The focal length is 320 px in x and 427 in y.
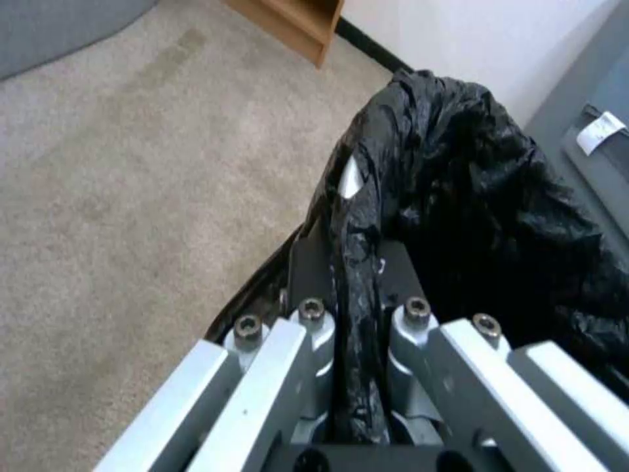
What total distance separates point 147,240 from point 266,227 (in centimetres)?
17.9

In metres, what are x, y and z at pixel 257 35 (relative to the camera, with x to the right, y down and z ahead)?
(-0.160, -0.413, 0.881)

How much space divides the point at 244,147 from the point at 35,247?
1.112ft

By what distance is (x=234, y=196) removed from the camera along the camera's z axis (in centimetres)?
52.7

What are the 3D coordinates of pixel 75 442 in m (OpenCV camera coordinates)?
(-0.216, 0.141, 0.283)

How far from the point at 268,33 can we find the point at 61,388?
0.83 meters

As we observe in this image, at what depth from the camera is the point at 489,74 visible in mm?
1191

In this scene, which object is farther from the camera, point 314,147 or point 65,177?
point 314,147

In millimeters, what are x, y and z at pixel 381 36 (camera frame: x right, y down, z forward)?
(244, -549, 1177)

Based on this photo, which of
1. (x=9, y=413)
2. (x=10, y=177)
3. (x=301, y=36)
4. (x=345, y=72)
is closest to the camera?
(x=9, y=413)

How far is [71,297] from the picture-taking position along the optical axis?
13.44 inches

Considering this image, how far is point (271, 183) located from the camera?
23.09 inches

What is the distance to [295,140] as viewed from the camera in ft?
2.29

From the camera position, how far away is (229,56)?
758mm

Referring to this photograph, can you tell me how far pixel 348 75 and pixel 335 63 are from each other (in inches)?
1.98

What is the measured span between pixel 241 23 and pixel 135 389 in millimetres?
782

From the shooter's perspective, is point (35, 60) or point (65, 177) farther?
point (35, 60)

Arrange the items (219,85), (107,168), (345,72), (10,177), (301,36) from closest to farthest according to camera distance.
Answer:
(10,177) < (107,168) < (219,85) < (301,36) < (345,72)

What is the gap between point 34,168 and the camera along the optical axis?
396 millimetres

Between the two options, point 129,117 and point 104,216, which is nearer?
point 104,216

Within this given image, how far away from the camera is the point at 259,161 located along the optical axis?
0.60m

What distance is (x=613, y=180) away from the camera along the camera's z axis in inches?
32.43

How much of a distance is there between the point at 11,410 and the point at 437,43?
130.7 cm
